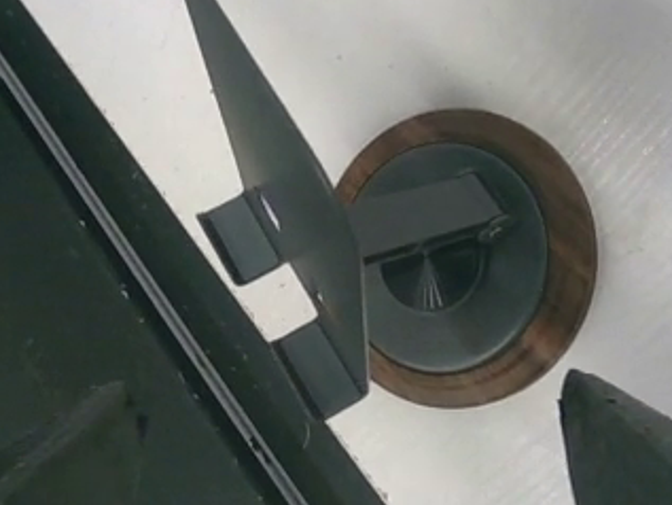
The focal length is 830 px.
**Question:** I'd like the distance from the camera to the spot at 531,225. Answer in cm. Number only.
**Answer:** 24.1

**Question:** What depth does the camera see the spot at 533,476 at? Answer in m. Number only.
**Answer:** 0.245

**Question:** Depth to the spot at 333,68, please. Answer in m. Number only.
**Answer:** 0.294

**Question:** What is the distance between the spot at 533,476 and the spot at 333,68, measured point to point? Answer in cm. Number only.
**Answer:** 15.3

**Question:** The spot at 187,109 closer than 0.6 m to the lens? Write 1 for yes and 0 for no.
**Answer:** 1

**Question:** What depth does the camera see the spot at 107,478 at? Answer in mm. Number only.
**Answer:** 130

